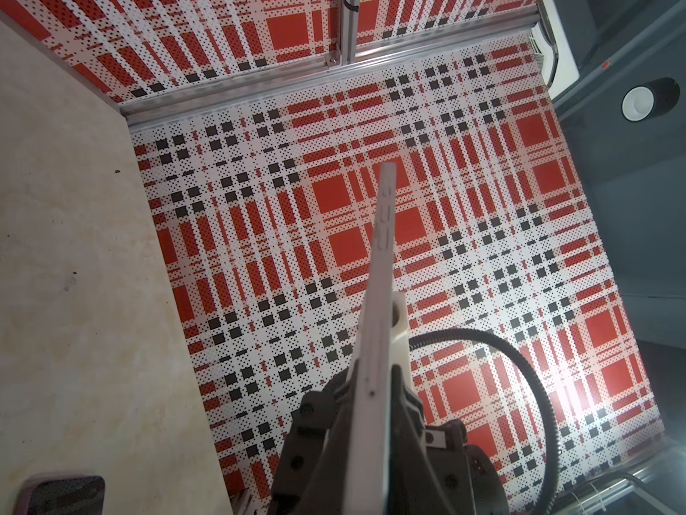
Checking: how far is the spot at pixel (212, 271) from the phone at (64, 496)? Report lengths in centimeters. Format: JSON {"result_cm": 38.5}
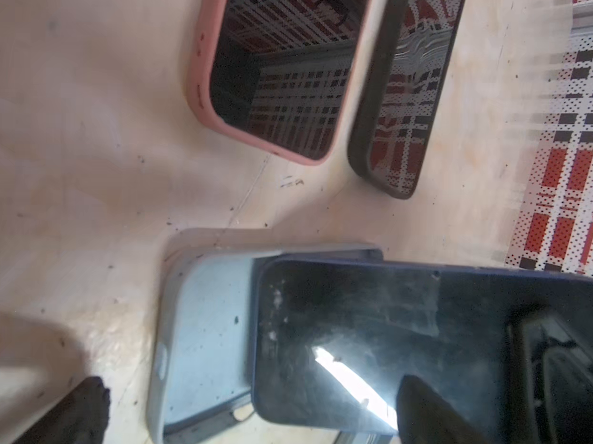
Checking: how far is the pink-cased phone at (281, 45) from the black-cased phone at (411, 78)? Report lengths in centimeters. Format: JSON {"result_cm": 10.4}
